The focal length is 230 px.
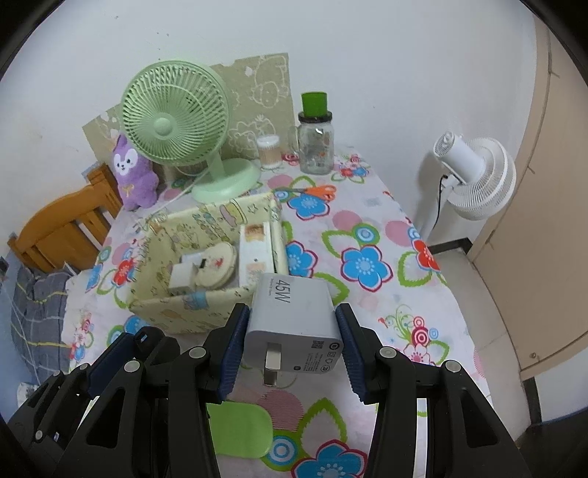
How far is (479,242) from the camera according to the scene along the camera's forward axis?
39.09 inches

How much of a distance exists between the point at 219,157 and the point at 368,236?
356 mm

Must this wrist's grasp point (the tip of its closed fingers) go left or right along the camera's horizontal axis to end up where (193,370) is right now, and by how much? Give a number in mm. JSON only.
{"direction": "left", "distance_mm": 35}

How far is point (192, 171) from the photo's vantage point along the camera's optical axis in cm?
57.2

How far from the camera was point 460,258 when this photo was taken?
1127mm

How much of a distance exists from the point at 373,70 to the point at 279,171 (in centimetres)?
38.1

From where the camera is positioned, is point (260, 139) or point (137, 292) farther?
point (260, 139)

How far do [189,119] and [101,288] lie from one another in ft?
1.247

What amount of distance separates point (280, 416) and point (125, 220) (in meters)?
0.582

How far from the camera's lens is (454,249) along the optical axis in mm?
1172

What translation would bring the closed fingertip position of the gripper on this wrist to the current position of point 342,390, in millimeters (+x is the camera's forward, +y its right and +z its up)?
(95, 57, -125)

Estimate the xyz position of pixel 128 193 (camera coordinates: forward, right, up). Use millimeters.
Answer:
(456, -420, 149)

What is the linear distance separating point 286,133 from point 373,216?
1.088 ft

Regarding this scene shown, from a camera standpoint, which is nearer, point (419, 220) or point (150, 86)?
point (150, 86)

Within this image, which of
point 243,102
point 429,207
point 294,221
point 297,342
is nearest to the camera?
point 297,342

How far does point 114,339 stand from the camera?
0.911 feet

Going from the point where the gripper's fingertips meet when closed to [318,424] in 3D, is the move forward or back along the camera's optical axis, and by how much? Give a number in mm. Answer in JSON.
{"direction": "forward", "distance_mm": 72}

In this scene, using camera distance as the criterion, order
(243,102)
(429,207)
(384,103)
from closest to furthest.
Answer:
(243,102), (384,103), (429,207)

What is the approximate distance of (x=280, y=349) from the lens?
0.095 m

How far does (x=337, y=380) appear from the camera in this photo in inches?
9.18

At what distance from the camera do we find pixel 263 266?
27.9cm

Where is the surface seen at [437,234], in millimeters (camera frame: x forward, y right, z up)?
(1040, 784, 93)

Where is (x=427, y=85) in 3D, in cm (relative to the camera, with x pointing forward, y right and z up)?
(43.8, 39.5, 48.6)

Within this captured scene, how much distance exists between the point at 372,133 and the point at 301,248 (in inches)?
17.87

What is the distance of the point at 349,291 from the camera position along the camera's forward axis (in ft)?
1.006

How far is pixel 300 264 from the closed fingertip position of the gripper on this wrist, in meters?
0.215

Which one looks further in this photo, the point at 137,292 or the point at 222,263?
the point at 222,263
